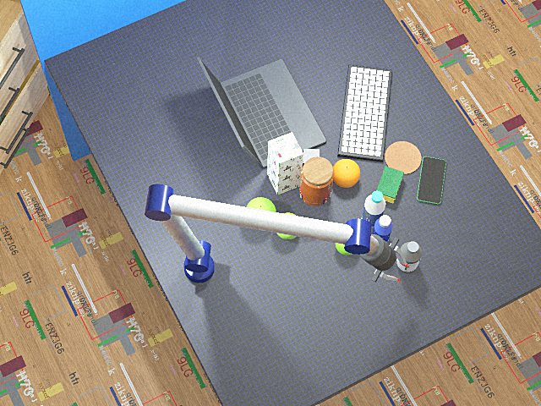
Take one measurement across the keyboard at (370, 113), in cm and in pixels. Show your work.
Actual size ≈ 12.6 cm
Opposite edges: (343, 110), (387, 116)
Size in pixels = √((387 - 343)² + (116 - 110)²) = 44 px
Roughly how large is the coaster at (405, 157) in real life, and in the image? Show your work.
Actual size ≈ 9.8 cm
Opposite edges: (387, 149), (419, 163)
Size in pixels = √((419 - 387)² + (163 - 149)²) = 35 px
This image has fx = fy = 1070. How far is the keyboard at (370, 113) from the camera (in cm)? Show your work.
Distance = focal length × actual size / size in pixels = 1070 × 12.6 / 44 = 306.4 cm
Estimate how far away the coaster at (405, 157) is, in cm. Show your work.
Distance = focal length × actual size / size in pixels = 1070 × 9.8 / 35 = 299.6 cm
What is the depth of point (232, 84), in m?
3.13
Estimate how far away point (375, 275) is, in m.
2.71
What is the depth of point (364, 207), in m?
2.90
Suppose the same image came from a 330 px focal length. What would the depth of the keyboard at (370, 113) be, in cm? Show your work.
Distance = focal length × actual size / size in pixels = 330 × 12.6 / 44 = 94.5 cm
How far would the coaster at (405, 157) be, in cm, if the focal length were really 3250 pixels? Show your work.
Distance = focal length × actual size / size in pixels = 3250 × 9.8 / 35 = 910.0 cm
